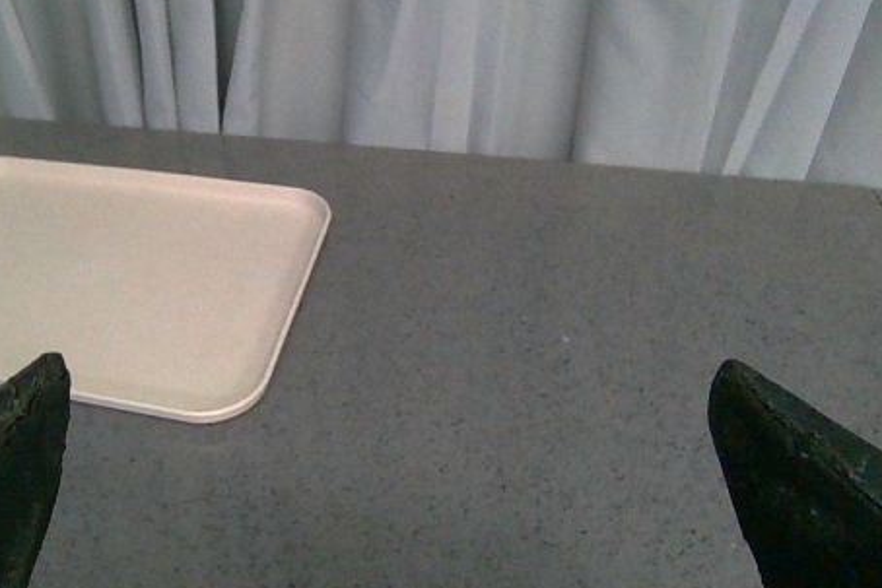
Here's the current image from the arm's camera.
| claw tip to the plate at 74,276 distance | 17.6 in. |
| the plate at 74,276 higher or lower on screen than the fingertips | Higher. |
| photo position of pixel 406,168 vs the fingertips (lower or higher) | Higher. |
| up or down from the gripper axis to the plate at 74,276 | Down. |
